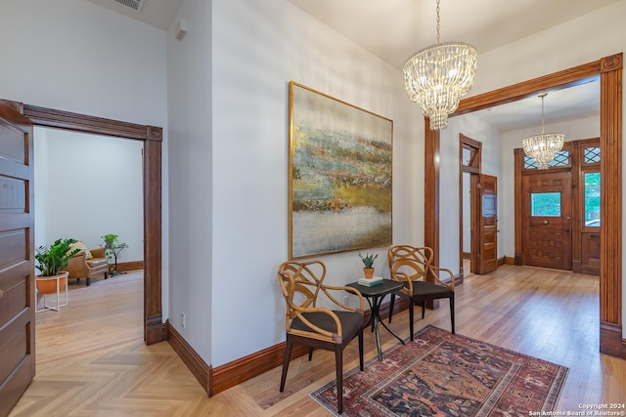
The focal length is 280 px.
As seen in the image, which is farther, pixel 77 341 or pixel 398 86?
pixel 398 86

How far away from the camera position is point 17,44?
223 cm

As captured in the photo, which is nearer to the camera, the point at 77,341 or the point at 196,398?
the point at 196,398

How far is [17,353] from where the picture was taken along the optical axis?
78.9 inches

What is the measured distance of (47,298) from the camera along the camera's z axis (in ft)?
14.0

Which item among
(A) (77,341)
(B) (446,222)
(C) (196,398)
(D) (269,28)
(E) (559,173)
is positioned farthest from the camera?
(E) (559,173)

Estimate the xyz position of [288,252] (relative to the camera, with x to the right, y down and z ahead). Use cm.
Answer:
(-23, 40, 252)

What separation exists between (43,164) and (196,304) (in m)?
5.31

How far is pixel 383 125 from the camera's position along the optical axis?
3.46 meters

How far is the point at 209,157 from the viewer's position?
2098mm

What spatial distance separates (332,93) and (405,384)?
2.72 meters

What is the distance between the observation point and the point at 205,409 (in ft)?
6.18

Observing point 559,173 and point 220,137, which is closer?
point 220,137

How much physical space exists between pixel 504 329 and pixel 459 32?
10.9ft

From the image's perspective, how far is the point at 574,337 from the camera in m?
2.89

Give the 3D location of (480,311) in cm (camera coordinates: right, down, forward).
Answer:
(221, 136, 366)

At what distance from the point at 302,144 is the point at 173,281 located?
191 centimetres

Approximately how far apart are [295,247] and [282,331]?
762 millimetres

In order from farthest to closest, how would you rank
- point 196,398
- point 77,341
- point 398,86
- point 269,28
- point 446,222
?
point 446,222, point 398,86, point 77,341, point 269,28, point 196,398

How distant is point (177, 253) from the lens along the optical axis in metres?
2.73

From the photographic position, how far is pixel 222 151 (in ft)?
6.89

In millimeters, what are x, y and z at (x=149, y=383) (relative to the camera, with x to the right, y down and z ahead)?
(-1287, 1376, 2178)

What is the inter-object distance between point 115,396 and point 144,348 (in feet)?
2.45
